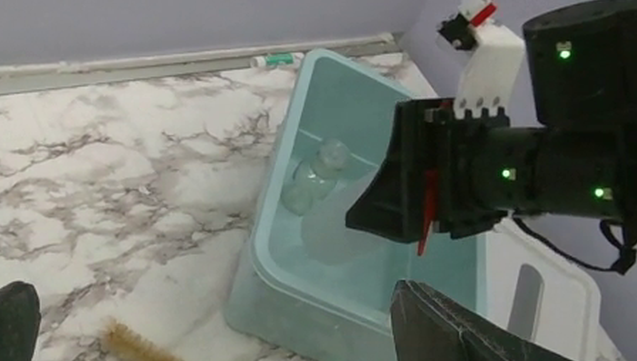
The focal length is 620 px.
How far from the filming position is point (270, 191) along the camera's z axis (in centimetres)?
50.7

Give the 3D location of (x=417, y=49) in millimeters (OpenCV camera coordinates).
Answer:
(153, -208, 1021)

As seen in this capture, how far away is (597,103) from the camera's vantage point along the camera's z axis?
353mm

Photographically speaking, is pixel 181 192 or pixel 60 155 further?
pixel 181 192

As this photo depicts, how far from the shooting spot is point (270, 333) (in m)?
0.56

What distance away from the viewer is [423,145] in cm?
43.6

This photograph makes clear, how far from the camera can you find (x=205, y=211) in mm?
642

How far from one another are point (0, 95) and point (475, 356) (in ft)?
2.06

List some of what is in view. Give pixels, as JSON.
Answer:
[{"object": "small clear glass vessel", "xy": [319, 171]}, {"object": "tan-bristled wire brush", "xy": [147, 356]}]

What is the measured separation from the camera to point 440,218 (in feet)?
1.45

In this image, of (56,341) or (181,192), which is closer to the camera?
(56,341)

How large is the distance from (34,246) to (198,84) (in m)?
0.30

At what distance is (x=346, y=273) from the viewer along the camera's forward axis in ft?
2.22

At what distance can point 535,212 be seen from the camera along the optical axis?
1.337ft

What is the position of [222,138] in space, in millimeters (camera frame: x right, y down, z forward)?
(-113, -48, 713)

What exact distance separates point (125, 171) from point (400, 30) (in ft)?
1.85

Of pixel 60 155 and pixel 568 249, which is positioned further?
pixel 568 249

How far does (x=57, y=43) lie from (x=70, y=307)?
11.78 inches
